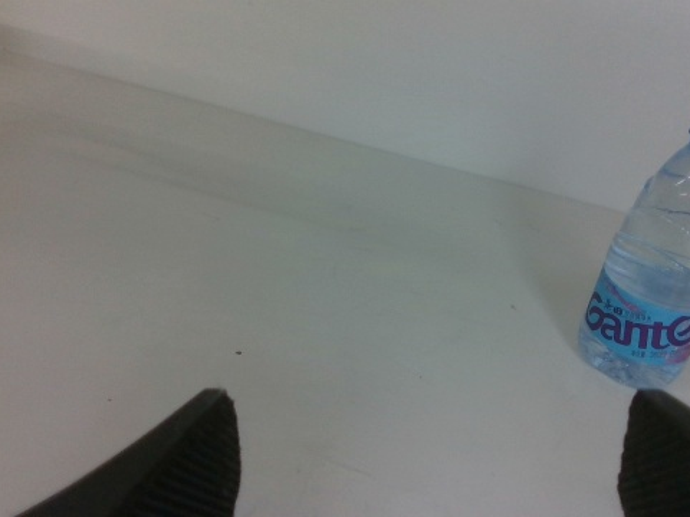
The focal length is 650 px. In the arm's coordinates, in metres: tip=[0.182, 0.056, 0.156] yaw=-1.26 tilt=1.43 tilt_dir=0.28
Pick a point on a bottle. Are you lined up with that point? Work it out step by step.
Bottle: pixel (674, 246)
Where the gripper would land if it went straight down: below the picture
Gap right in the picture ≈ 0.149 m
Gap up in the picture ≈ 0.220 m
Picture right, in the arm's axes = (cos(yaw), sin(yaw)) = (cos(-1.26), sin(-1.26)) = (0.306, -0.952)
Picture up, in the arm's axes = (-sin(yaw), cos(yaw)) = (0.952, 0.306)
Move = gap right · picture right + gap up · picture up = 0.149 · (0.306, -0.952) + 0.220 · (0.952, 0.306) = (0.255, -0.075) m
Target = tip + move = (0.182, 0.056) + (0.255, -0.075) = (0.437, -0.019) m
Length of the move = √(0.255² + (-0.075)²) = 0.266 m
Lined up (within 0.02 m)? 0.266 ≥ 0.02, so no
